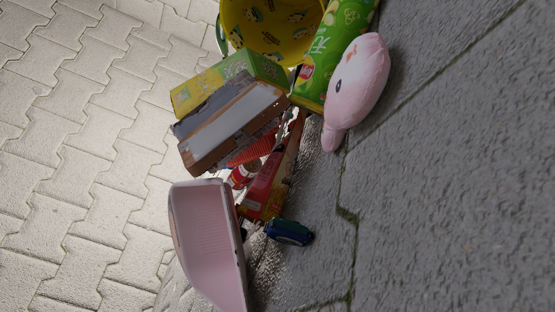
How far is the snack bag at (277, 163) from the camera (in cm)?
67.0
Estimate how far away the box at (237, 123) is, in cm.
67.6
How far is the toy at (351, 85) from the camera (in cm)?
49.2
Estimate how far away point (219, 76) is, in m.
0.82
